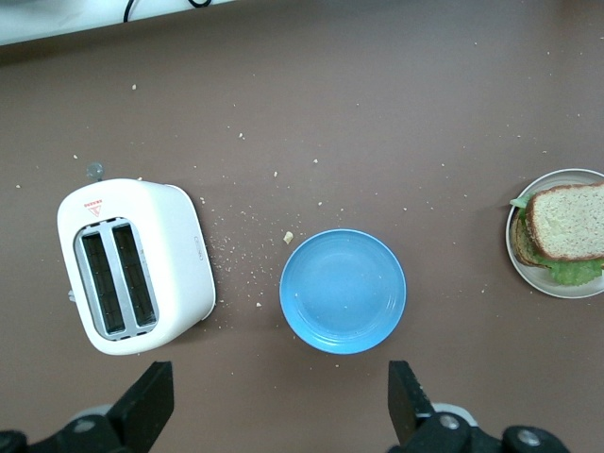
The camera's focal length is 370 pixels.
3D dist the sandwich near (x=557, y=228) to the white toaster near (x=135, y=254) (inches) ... 22.8
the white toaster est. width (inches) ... 7.4
